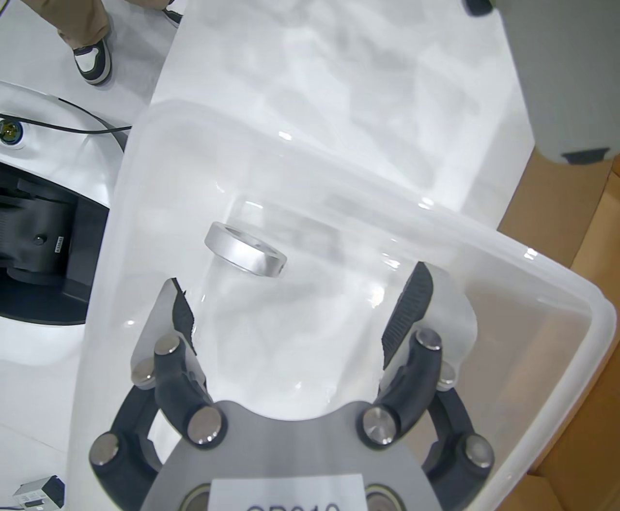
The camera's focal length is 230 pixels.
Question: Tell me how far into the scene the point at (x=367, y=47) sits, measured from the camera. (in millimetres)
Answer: 147mm.

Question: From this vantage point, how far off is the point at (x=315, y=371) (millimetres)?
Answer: 185mm.

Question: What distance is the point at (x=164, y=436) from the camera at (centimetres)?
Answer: 18.9cm.

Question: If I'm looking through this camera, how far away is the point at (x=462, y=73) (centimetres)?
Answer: 15.2cm.

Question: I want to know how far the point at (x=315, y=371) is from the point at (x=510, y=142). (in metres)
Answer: 0.229m.

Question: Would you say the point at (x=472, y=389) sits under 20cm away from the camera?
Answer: Yes.

